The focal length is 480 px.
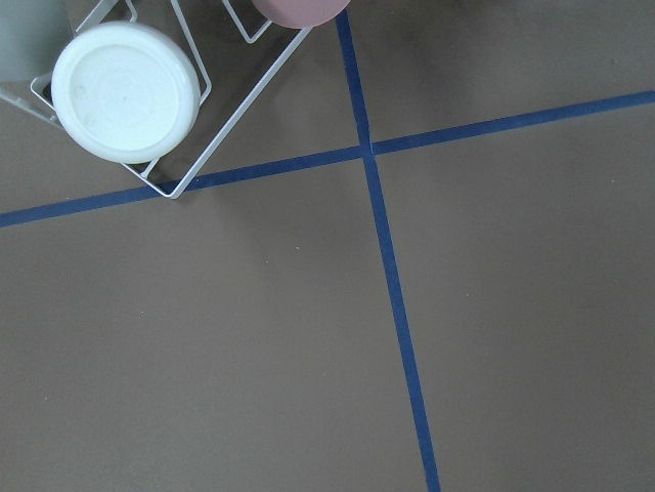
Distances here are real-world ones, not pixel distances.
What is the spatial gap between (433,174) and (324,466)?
0.792 ft

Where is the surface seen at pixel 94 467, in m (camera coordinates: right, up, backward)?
(-0.178, -0.167, -0.363)

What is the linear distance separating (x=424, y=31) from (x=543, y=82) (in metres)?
0.102

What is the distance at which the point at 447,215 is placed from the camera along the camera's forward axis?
1.215ft

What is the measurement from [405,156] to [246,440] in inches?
9.88

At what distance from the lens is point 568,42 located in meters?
0.372

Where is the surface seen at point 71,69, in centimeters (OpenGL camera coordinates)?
(-10.5, 7.3, -19.4)

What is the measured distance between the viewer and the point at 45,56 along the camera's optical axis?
27.1cm

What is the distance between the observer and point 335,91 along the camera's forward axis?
1.202 feet

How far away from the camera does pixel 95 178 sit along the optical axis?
1.183 feet

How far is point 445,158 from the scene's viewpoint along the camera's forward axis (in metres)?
0.370

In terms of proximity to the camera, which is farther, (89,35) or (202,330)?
(202,330)

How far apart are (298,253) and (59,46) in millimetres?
202

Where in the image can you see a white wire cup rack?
(242, 110)

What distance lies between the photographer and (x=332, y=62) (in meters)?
0.366

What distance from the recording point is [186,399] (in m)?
0.365

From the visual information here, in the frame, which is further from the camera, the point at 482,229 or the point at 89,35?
the point at 482,229
